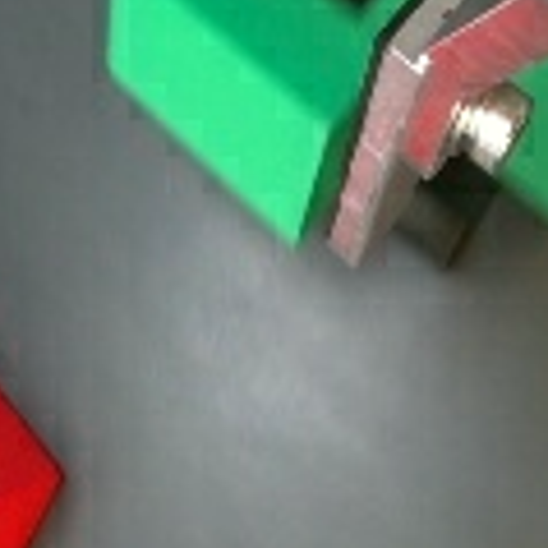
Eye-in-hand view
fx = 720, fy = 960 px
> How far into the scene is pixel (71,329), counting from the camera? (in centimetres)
Around 25.9 cm.
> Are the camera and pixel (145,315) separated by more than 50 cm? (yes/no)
No.
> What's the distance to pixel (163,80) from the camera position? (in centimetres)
Around 17.3 cm.
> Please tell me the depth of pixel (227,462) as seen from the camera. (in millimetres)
Around 246 mm.
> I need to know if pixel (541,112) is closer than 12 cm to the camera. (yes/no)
No.
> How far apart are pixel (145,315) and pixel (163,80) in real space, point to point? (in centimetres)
Around 9.5 cm.
